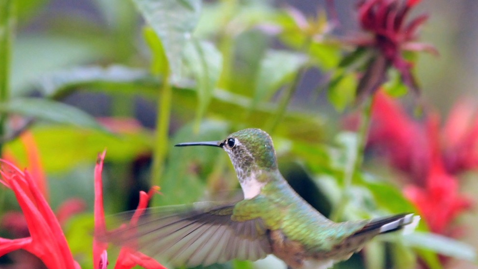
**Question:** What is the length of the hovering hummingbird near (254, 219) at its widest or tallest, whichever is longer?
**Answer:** Around 3.3 in

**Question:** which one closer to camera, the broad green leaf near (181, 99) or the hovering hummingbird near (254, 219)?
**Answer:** The hovering hummingbird

